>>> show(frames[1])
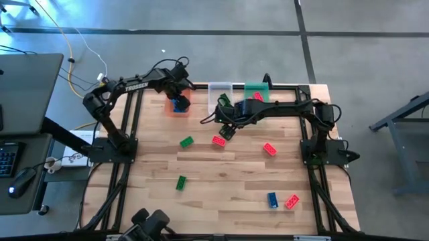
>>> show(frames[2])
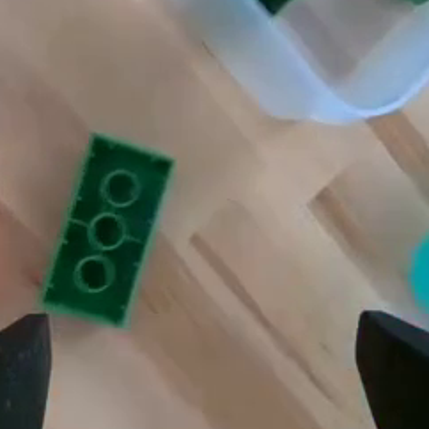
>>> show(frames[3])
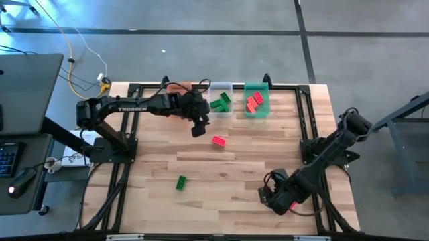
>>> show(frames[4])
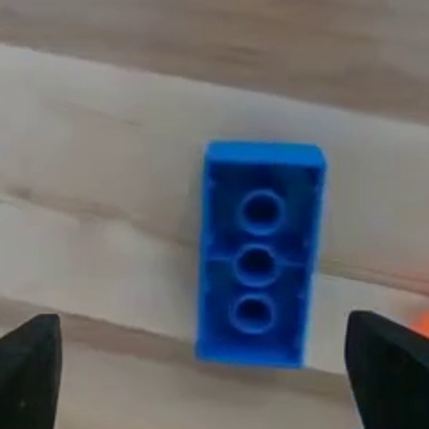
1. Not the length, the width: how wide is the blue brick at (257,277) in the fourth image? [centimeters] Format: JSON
{"estimate_cm": 3.2}
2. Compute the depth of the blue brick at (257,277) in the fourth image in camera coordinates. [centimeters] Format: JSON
{"estimate_cm": 16.5}
